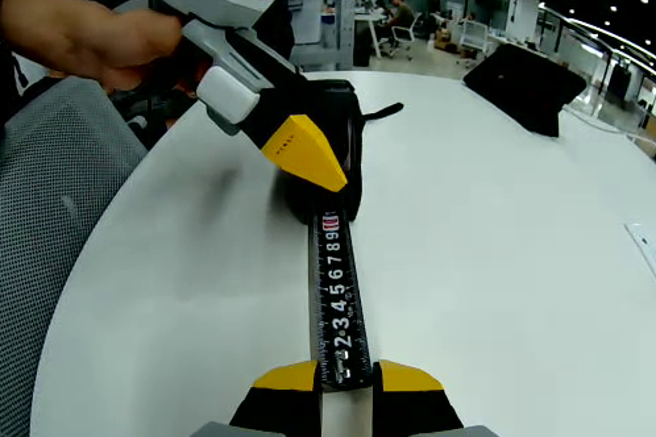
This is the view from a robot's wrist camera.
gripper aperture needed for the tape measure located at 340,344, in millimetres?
24 millimetres
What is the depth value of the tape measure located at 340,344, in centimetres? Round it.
12 centimetres
